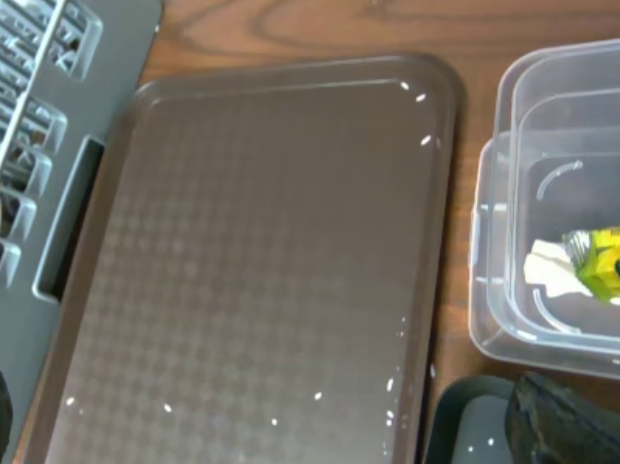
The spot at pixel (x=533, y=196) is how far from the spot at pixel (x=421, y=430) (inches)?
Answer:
6.1
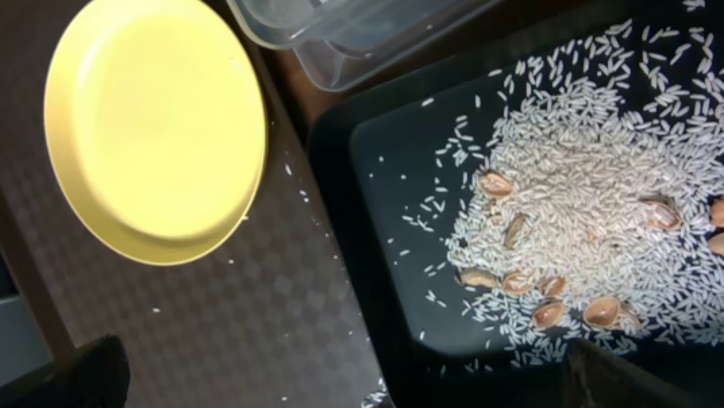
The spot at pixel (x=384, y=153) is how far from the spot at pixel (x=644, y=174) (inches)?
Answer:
5.2
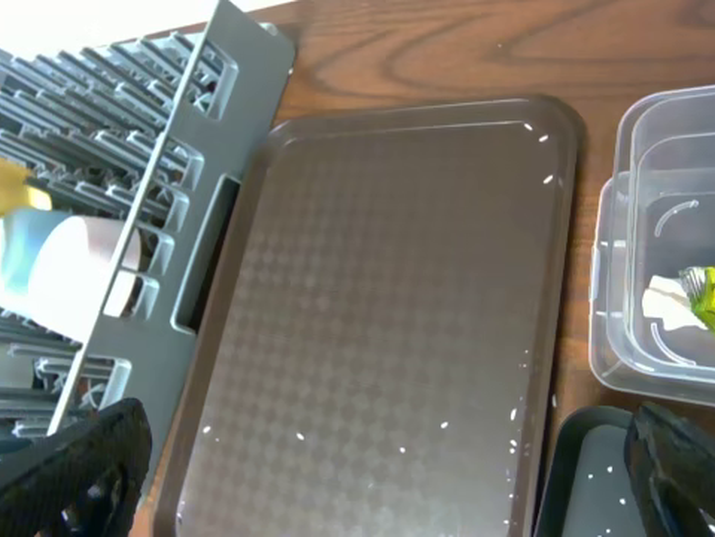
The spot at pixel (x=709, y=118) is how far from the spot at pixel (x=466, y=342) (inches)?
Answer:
7.9
